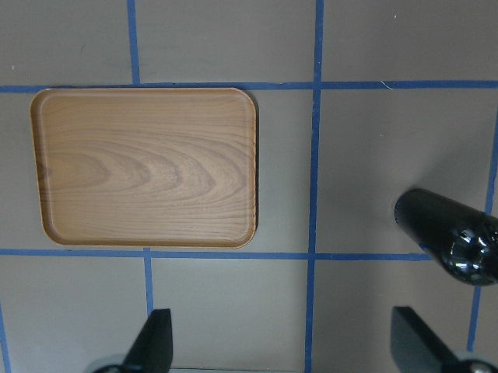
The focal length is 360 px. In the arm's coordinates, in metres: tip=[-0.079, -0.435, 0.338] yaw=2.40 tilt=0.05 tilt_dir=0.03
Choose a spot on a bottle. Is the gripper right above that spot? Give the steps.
Bottle: pixel (459, 235)
Where the gripper would land: (271, 190)
Error right in the image ≈ 0.182 m
Error up in the image ≈ -0.021 m
Image right, in the arm's axes = (cos(yaw), sin(yaw)) = (cos(2.40), sin(2.40)) = (-0.737, 0.675)
Image up, in the arm's axes = (-sin(yaw), cos(yaw)) = (-0.675, -0.737)
Move = error right · image right + error up · image up = 0.182 · (-0.737, 0.675) + (-0.021) · (-0.675, -0.737) = (-0.120, 0.138) m
Goal = tip + move = (-0.079, -0.435) + (-0.120, 0.138) = (-0.199, -0.297) m
Length of the move = √((-0.120)² + 0.138²) = 0.183 m
Lined up (within 0.02 m)? 0.183 ≥ 0.02, so no
